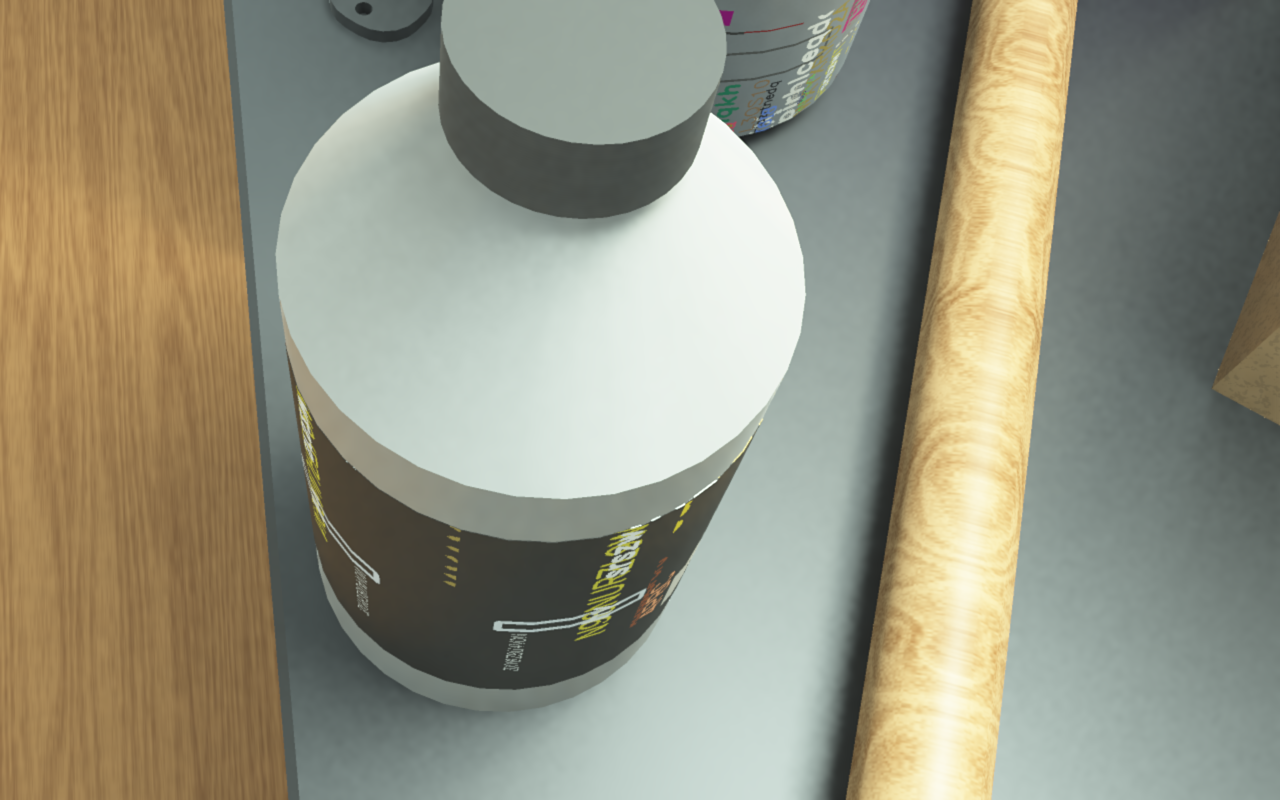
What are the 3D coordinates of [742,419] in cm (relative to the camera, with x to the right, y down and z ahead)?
(1.3, 0.2, 17.5)

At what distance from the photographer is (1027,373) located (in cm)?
27.8

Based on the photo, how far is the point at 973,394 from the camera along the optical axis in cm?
27.1

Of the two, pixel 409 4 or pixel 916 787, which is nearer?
pixel 916 787

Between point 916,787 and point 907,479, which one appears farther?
point 907,479

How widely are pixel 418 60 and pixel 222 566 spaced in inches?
30.62

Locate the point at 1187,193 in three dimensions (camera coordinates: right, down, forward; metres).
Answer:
(0.132, -0.050, 0.337)

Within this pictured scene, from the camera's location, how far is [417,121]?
0.163 m

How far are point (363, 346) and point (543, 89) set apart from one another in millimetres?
42

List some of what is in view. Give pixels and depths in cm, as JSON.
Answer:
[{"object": "bottle", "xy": [530, 341], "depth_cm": 15.9}]

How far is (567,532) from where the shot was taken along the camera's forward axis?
0.178m

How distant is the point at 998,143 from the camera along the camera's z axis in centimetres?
30.2

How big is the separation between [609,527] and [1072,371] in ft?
0.538

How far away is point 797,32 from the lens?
11.39 inches

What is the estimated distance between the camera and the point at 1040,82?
12.25 inches

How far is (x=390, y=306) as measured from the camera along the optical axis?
0.533 feet

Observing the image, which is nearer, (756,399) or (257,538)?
(756,399)

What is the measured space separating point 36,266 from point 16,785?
0.413m
